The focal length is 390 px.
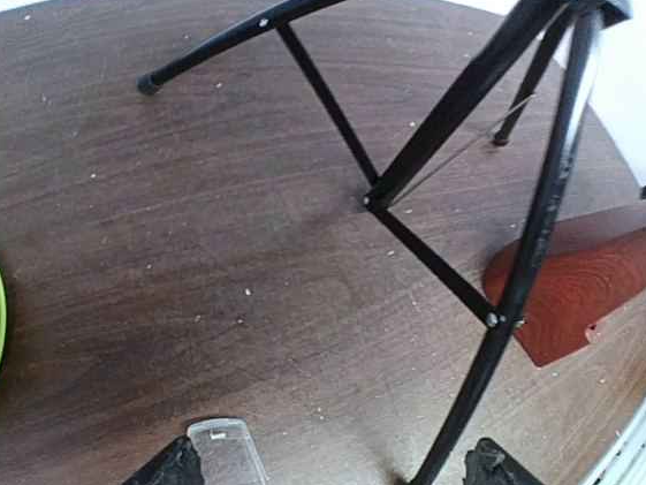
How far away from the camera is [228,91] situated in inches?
13.26

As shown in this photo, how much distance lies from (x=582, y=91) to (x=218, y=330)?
0.24 meters

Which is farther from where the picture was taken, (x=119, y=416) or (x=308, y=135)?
(x=308, y=135)

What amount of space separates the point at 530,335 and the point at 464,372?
0.08m

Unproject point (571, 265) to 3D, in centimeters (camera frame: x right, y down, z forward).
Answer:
(18.8, 1.5, 25.2)

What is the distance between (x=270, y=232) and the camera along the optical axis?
0.948 feet

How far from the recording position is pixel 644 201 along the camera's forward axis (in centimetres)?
22.8

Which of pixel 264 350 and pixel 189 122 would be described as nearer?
pixel 264 350

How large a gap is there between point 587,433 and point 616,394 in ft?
0.25

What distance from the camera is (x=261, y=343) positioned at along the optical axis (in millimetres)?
252

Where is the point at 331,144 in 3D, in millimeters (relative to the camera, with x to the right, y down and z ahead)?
(7, -89, 344)

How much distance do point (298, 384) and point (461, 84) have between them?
21.1cm

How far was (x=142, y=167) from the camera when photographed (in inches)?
10.98

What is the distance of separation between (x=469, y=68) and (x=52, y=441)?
12.93 inches

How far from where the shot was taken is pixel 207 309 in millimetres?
251

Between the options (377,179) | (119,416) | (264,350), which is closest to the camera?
(119,416)

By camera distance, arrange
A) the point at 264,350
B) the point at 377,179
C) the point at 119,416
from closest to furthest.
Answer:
the point at 119,416, the point at 264,350, the point at 377,179

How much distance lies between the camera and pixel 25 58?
0.29m

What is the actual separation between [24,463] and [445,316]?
0.33 meters

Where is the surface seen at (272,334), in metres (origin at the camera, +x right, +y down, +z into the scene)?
(-0.035, 0.062, 0.257)

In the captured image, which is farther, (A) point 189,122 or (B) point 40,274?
(A) point 189,122

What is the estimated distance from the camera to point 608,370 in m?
0.34

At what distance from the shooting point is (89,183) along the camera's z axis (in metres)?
0.26
